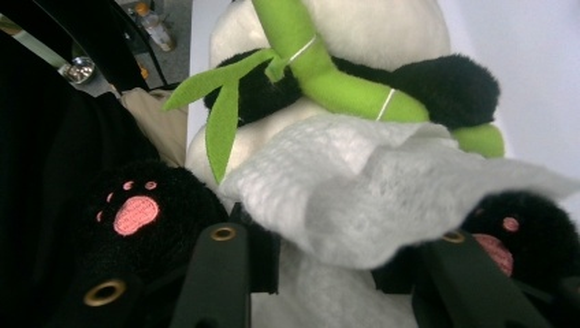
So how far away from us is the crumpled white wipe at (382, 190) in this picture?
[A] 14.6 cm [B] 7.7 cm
B
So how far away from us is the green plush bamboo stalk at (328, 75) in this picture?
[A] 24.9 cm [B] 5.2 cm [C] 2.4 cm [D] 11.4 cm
D
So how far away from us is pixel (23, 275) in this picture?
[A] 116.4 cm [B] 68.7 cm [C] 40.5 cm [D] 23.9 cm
D
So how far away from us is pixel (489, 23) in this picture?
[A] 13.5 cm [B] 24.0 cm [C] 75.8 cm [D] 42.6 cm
B
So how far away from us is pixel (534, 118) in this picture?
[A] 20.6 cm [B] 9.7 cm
A
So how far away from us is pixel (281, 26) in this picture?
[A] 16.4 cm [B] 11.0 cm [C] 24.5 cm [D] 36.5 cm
B
